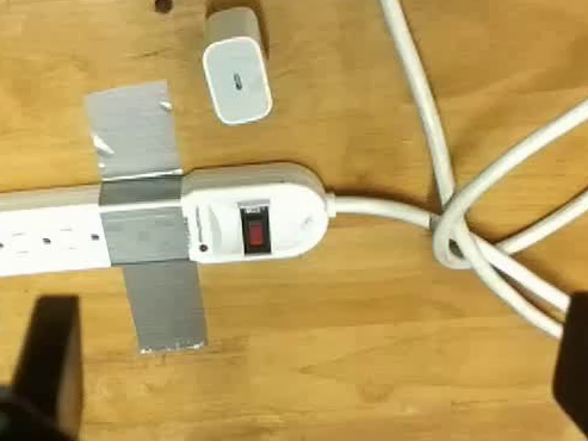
Input: Please report the distance between the lens and pixel (x=477, y=374). [centimetres] Just the number.
Output: 56.7
Input: What's the depth to pixel (x=497, y=390)? [centimetres] Just the number.
Output: 57.4
Input: Report the depth value at pixel (x=302, y=258). [centimetres] Just the number.
Output: 52.1
Input: Which is further into the scene, pixel (x=305, y=323) or pixel (x=418, y=97)?
Output: pixel (x=305, y=323)
Input: Give an estimate of the distance between pixel (x=497, y=390) and pixel (x=418, y=97). [centimetres] Just the number.
Output: 21.9
Input: Can you measure pixel (x=305, y=323) to pixel (x=302, y=258)? [centimetres] Just the number.
Output: 4.8
Input: Find the depth of pixel (x=25, y=53). [centimetres] Just the number.
Output: 45.1
Input: What distance separates pixel (x=25, y=53) from pixel (x=477, y=374)? [centimetres] Just the number.
Output: 33.6
